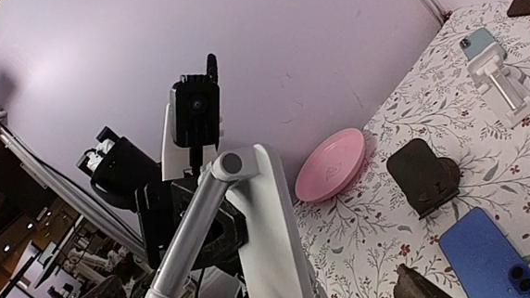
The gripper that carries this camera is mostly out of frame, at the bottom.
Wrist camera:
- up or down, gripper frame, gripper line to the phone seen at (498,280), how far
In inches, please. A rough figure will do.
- Estimate: 6 inches down.
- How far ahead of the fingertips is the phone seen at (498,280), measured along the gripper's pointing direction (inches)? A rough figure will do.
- The phone seen at (498,280) is 3 inches ahead.
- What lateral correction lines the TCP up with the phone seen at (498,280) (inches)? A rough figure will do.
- Probably 10 inches right.
